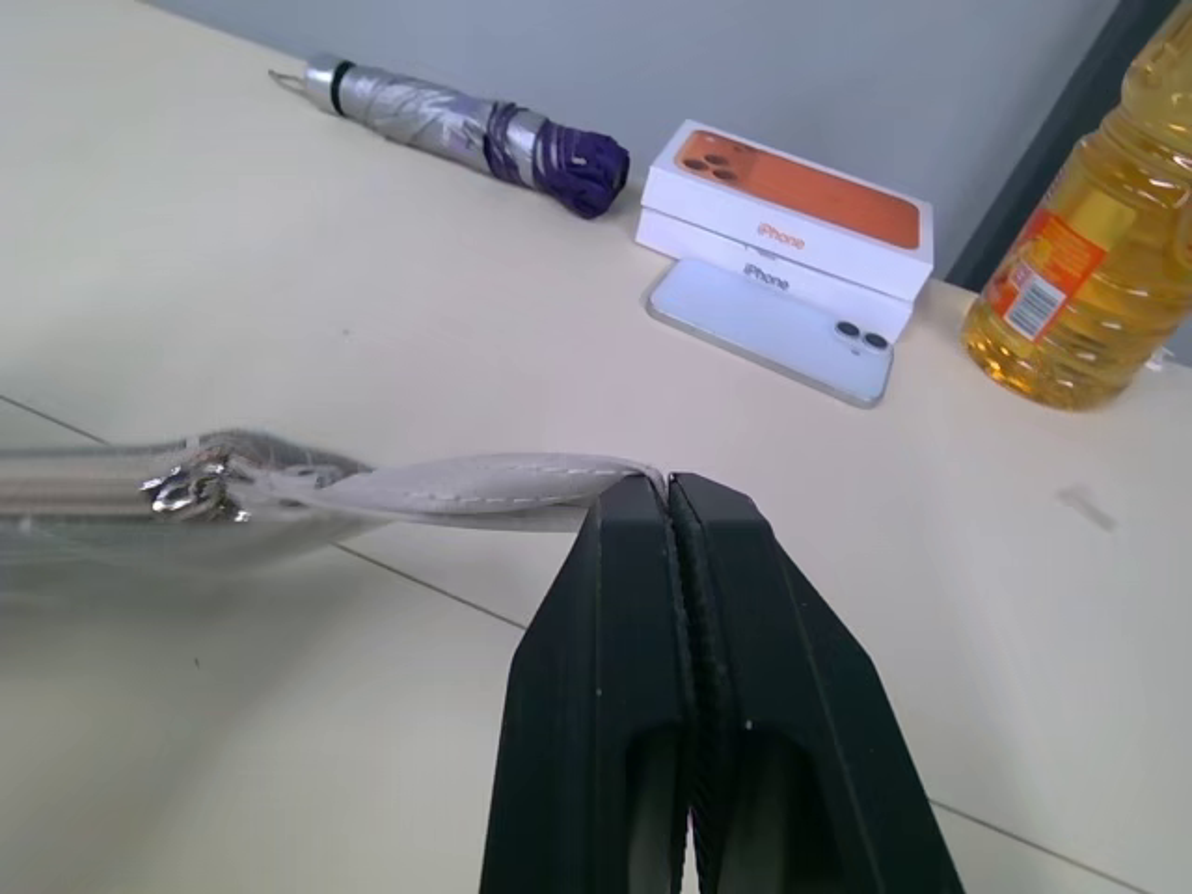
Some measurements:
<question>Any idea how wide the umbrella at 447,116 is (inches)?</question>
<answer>1.8 in</answer>
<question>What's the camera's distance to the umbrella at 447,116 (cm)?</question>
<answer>51.6 cm</answer>
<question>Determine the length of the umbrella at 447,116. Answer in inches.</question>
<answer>10.0 in</answer>
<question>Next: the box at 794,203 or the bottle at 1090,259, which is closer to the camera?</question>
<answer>the bottle</answer>
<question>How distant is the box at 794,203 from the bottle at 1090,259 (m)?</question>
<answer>0.170 m</answer>
